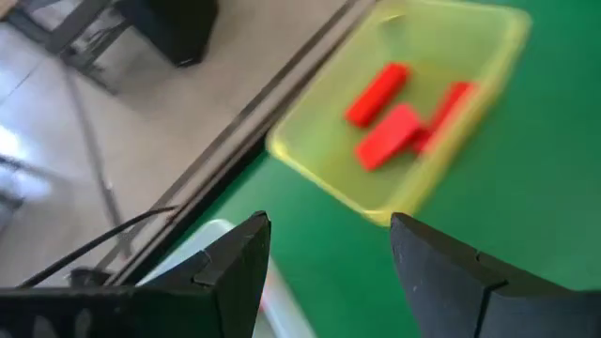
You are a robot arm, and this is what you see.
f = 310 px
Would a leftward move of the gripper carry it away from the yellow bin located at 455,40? Yes.
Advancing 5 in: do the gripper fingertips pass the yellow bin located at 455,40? No.
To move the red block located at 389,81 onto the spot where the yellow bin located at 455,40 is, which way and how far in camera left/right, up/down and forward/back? Right: 1.9 in; up: 1.0 in; back: 1.3 in.
